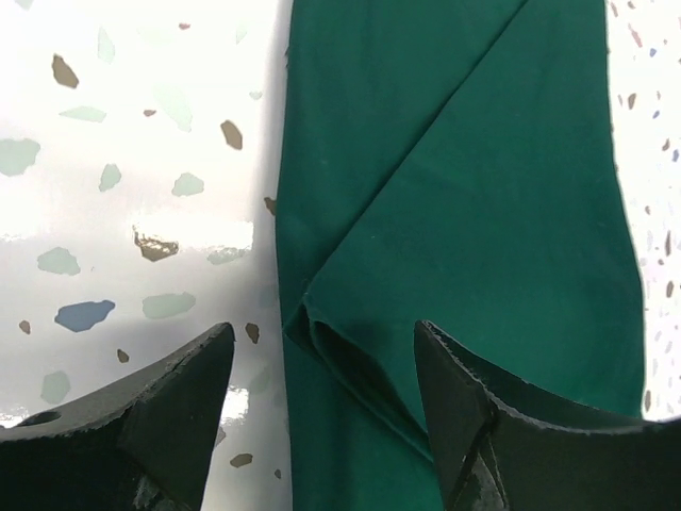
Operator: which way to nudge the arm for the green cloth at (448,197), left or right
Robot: The green cloth at (448,197)? right.
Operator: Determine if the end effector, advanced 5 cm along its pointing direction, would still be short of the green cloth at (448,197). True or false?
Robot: True.
